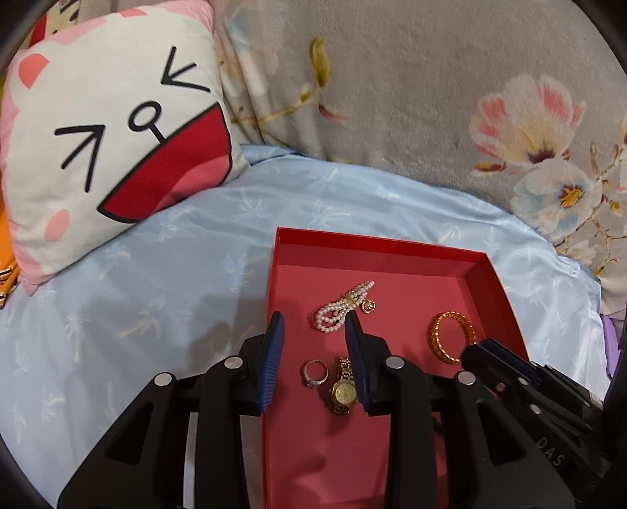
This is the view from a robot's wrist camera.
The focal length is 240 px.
The camera is separated from the spot at pixel (299, 413) by 0.15 m.
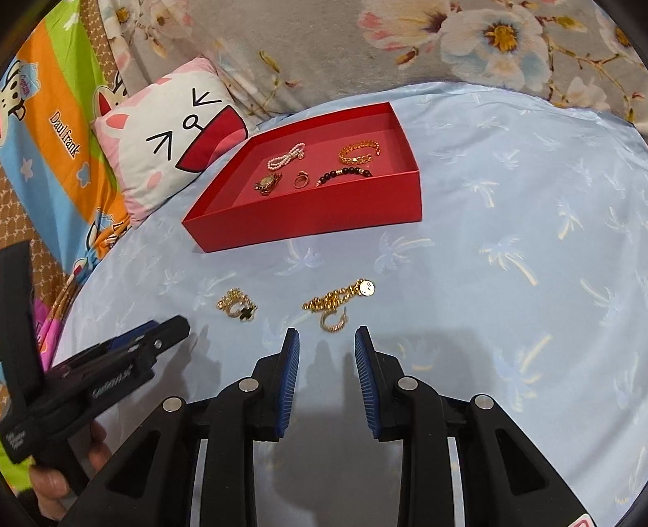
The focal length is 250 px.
The camera is separated from the spot at pixel (372, 480) by 0.10 m.
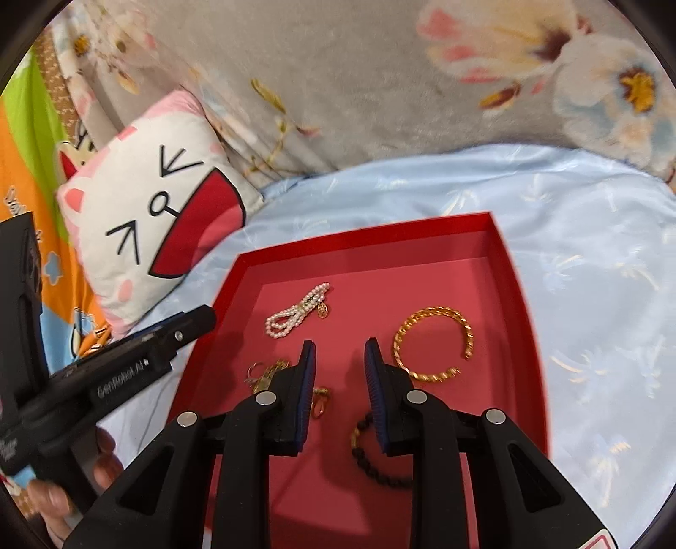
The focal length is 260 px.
The camera is separated from the spot at pixel (323, 79) by 0.24 m.
